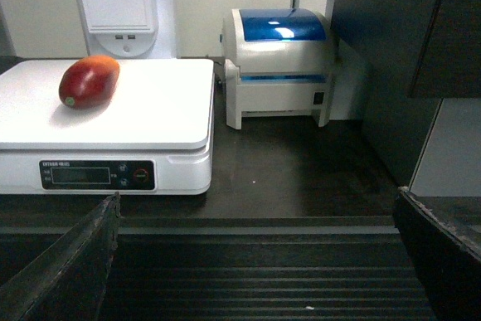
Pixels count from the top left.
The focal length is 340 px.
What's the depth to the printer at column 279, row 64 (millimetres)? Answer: I'd say 506 mm.
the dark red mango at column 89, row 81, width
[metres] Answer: 0.064 m
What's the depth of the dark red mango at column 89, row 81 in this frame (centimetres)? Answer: Roughly 40.7 cm from the viewpoint.
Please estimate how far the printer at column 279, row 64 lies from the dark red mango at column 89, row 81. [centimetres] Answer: 27.1 cm
